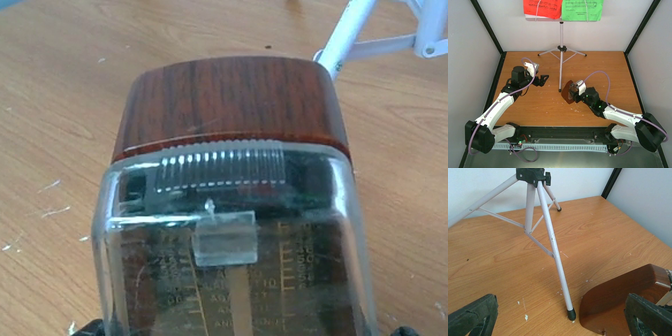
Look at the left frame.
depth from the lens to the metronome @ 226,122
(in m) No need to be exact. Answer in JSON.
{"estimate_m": 0.07}

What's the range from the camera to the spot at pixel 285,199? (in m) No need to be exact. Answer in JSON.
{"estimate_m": 0.07}

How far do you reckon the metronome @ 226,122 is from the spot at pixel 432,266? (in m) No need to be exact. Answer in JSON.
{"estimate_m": 0.24}

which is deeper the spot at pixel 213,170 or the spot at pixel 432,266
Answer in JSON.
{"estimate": "spot at pixel 432,266"}

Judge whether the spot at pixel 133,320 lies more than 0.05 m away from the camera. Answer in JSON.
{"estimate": true}

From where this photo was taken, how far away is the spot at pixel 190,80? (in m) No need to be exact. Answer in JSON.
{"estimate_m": 0.08}

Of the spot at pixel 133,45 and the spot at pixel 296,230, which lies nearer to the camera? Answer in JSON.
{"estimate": "spot at pixel 296,230"}

